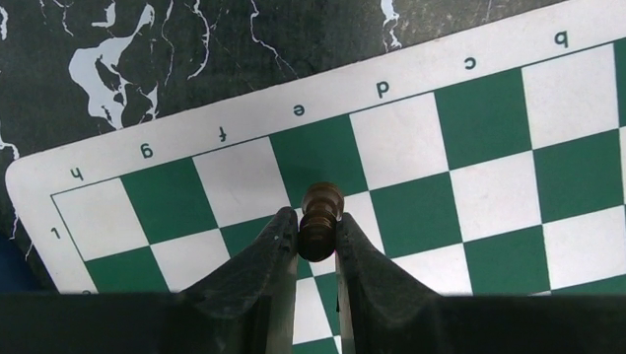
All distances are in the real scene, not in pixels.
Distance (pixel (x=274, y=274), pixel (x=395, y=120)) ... 0.11 m
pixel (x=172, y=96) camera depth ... 0.19 m
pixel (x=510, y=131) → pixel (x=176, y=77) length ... 0.15 m
